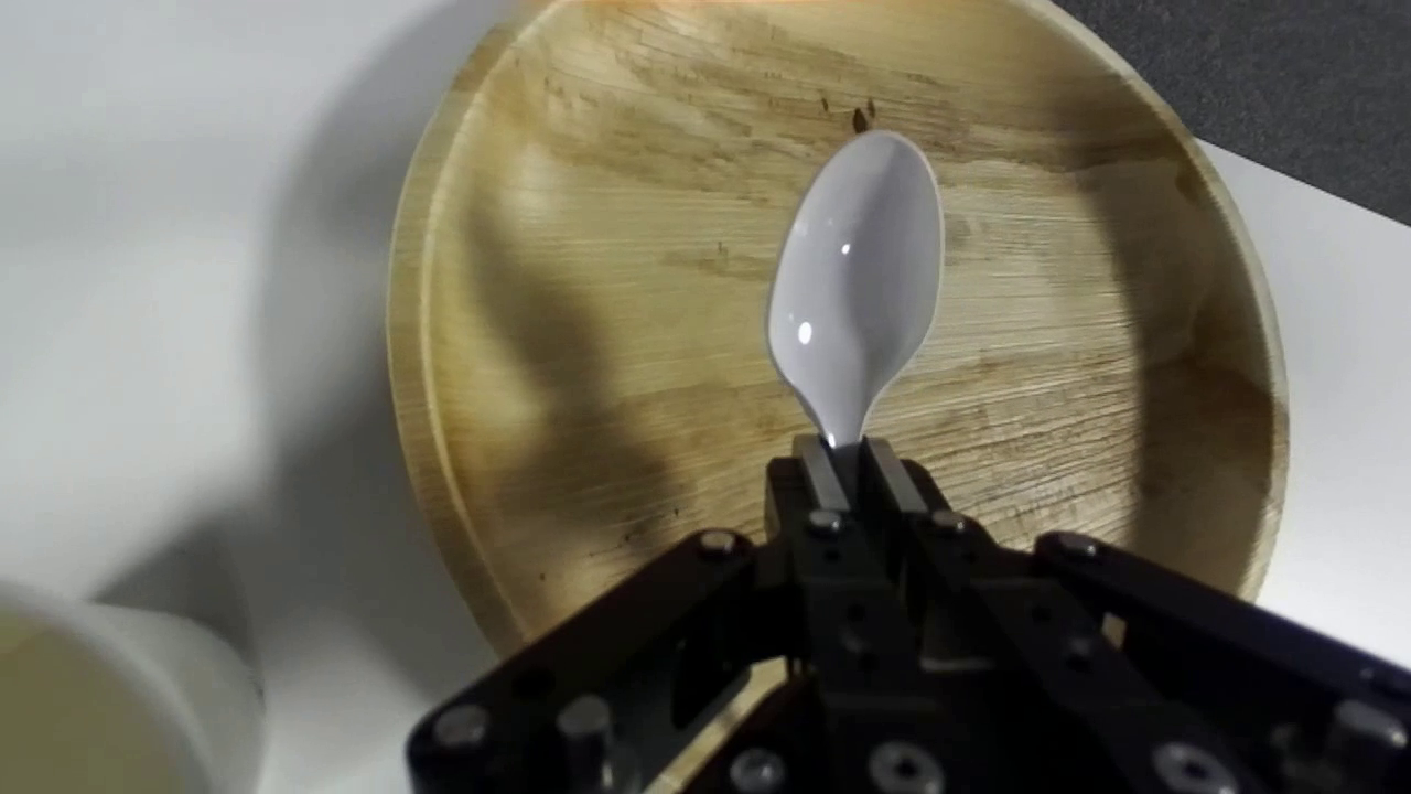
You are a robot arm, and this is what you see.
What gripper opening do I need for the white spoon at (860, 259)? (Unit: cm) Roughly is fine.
4

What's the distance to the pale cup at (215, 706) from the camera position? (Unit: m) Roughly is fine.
0.14

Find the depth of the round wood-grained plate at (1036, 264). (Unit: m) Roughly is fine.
0.24

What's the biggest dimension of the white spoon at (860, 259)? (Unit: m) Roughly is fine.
0.06

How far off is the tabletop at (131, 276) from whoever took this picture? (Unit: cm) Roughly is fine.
16

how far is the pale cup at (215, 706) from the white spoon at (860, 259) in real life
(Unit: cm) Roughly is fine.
16

